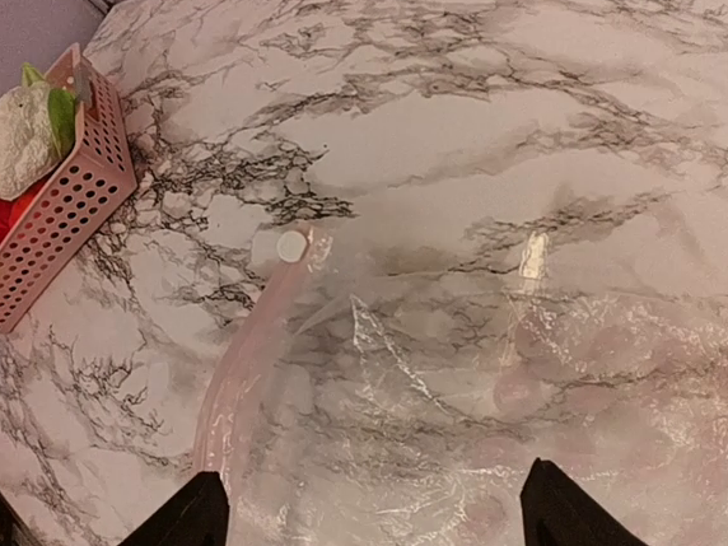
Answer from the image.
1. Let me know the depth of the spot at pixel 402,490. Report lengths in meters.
roughly 0.224 m
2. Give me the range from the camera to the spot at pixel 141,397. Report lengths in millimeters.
roughly 302 mm
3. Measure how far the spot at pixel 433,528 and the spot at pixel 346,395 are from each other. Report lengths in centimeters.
roughly 9.3 cm
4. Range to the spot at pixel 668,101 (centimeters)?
roughly 22.9 cm
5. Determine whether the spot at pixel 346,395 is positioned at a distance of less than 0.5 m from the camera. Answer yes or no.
yes
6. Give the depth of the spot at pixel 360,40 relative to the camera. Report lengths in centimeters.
roughly 32.7 cm
